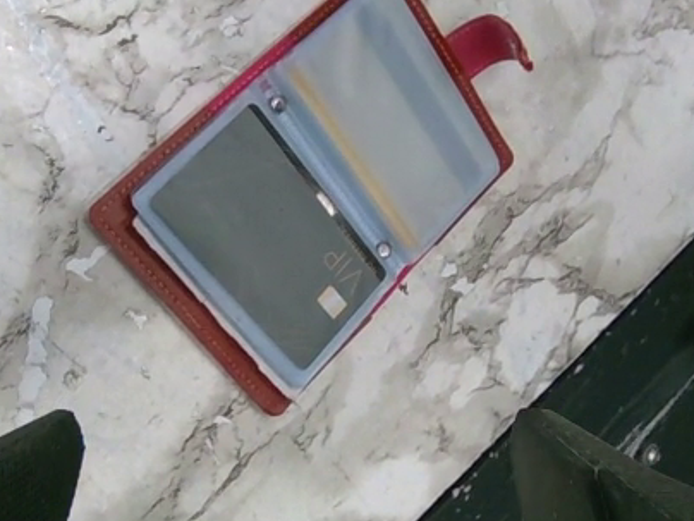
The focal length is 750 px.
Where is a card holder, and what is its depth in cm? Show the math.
Pixel: (272, 219)
Endpoints: (248, 71), (421, 255)
Size in pixels = √((421 − 248)² + (255 − 71)²) = 253 px
Real size ≈ 9.8 cm
Distance from the camera = focal length × real size ÷ size in pixels = 750 × 9.8 ÷ 253 = 29.1 cm
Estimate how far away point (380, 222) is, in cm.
29.4
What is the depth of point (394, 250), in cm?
29.9
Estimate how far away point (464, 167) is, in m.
0.312
